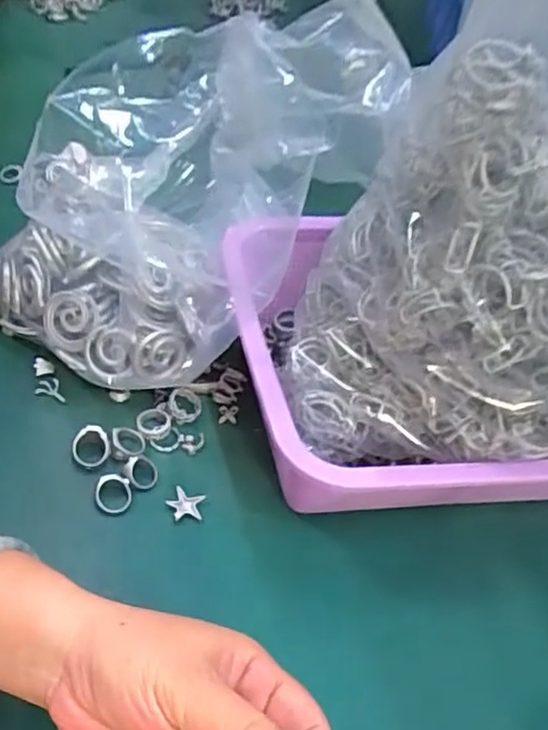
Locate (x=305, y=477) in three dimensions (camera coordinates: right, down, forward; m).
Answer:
(0.016, 0.064, 0.354)

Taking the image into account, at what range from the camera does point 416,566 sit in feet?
1.37

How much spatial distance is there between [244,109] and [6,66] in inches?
11.47

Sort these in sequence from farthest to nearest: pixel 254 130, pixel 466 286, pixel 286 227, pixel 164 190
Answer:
pixel 254 130
pixel 286 227
pixel 164 190
pixel 466 286

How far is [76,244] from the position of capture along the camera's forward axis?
16.55 inches

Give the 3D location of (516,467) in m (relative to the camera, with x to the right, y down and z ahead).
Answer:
(0.126, 0.063, 0.378)

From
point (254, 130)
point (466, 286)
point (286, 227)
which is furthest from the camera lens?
point (254, 130)

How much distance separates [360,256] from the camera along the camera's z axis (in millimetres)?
398

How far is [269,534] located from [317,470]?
81mm

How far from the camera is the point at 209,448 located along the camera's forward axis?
435 millimetres

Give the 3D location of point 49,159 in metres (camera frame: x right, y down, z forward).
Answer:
(-0.121, -0.102, 0.359)

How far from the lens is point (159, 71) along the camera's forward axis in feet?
1.26

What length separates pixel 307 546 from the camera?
41.0 cm

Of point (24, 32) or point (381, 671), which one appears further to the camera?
point (24, 32)

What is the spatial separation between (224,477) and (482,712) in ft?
0.69

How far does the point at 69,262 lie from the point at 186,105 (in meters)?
0.11

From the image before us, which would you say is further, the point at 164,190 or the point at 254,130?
the point at 254,130

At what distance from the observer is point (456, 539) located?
43.9 cm

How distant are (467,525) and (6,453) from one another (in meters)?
0.31

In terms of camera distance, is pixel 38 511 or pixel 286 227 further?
pixel 286 227

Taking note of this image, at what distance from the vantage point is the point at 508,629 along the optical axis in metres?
0.41

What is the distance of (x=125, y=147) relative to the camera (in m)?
0.36

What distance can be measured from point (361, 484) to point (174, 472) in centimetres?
12.5
